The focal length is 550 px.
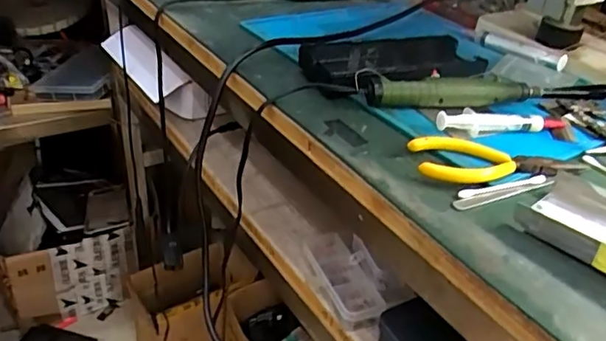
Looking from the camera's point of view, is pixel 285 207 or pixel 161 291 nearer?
pixel 285 207

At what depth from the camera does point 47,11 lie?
3.551 ft

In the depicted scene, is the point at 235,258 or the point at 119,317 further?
the point at 119,317

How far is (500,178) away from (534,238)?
59mm

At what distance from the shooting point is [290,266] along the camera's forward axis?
514 mm

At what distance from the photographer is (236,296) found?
109.4cm

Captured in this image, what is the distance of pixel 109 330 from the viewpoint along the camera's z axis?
45.87 inches

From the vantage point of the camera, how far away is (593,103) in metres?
0.502

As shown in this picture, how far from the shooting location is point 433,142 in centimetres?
40.1

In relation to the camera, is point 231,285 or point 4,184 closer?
point 231,285

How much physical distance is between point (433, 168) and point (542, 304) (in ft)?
0.380

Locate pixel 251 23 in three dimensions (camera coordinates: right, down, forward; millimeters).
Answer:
(-57, -161, 600)

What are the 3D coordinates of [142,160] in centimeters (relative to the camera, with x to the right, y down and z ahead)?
(-27.9, -1.7, 95.6)

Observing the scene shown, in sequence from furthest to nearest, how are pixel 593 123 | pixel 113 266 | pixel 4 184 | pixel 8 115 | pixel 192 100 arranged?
pixel 4 184 > pixel 113 266 > pixel 8 115 > pixel 192 100 > pixel 593 123

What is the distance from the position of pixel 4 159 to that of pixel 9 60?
0.470 metres

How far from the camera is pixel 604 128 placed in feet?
1.481

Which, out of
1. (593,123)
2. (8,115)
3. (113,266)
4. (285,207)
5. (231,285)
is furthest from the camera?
(113,266)

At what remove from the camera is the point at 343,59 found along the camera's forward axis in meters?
0.520

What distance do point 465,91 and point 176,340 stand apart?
78.4 centimetres

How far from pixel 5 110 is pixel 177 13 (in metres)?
0.433

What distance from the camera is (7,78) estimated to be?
0.893 meters

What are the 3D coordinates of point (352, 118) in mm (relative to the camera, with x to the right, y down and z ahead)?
(39, -42, 441)

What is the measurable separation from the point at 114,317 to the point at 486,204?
1.058m
